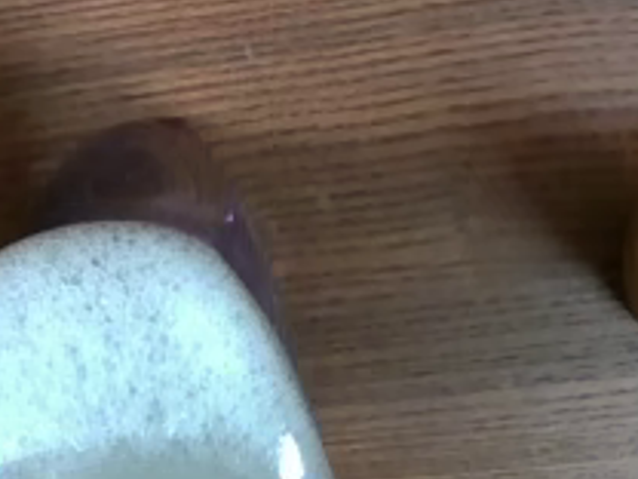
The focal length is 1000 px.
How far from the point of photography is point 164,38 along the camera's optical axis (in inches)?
7.39

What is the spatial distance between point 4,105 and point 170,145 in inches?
1.32

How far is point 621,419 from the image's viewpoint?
21.7cm

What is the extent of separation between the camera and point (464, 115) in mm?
198

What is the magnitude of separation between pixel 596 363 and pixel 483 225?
0.038m

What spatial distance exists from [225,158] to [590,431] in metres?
0.096

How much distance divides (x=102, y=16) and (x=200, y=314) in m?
0.106

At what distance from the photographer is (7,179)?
0.190 m

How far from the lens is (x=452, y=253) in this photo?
0.671 feet

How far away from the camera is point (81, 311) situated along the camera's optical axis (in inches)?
3.67

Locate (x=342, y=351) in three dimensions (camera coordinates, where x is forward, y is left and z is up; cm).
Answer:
(20.6, -0.4, -2.3)

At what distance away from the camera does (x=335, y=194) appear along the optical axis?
19.9 centimetres

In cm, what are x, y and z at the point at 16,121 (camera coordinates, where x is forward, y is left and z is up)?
(18.8, 5.9, 2.3)

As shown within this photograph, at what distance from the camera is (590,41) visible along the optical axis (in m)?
0.198

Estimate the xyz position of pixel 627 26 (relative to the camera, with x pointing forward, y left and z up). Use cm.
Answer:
(19.9, -5.6, 4.0)

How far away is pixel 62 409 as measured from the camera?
0.292ft

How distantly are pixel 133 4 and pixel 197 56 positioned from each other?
0.015 metres
